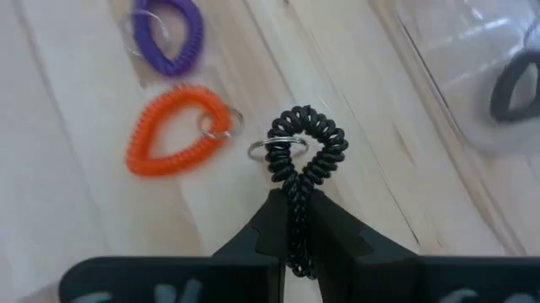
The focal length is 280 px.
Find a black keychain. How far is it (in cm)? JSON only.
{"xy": [300, 232], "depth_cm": 10.4}
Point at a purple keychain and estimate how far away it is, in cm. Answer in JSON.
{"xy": [175, 66], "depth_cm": 14.9}
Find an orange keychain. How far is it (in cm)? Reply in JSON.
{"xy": [186, 96], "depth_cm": 14.8}
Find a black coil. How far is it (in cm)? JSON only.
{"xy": [299, 120], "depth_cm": 11.2}
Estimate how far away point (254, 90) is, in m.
0.158
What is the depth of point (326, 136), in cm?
11.1
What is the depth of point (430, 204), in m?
0.158
